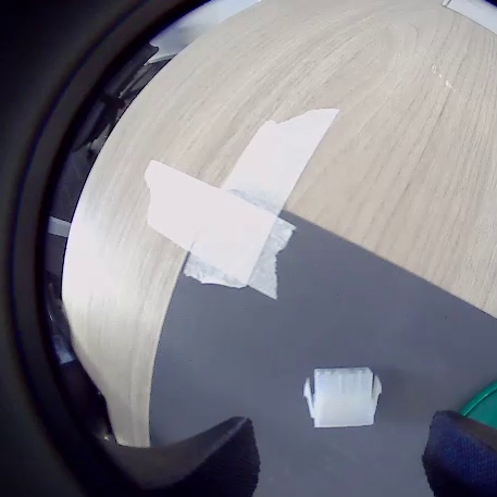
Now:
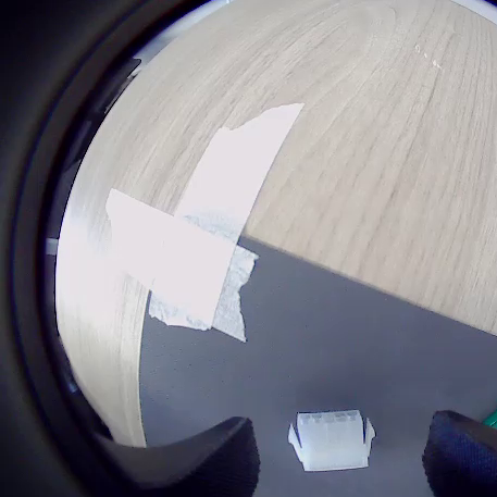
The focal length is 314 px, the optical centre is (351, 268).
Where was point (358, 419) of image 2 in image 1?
[368, 373]
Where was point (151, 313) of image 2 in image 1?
[186, 273]
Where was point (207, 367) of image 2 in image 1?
[236, 321]
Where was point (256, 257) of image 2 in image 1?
[294, 228]
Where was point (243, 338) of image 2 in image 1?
[274, 296]
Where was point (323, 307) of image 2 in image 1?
[346, 272]
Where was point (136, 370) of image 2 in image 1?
[157, 328]
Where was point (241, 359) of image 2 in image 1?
[269, 316]
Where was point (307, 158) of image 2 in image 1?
[340, 153]
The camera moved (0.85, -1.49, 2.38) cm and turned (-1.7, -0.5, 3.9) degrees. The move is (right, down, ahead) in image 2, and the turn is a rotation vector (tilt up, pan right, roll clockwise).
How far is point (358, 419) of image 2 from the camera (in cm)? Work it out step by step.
In image 1: (368, 373)
Lens distortion: too large to triangulate
Depth by eye: about 9.3 cm
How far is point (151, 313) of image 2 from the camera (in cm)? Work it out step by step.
In image 1: (186, 273)
Lens distortion: too large to triangulate
Depth by eye: about 9.2 cm
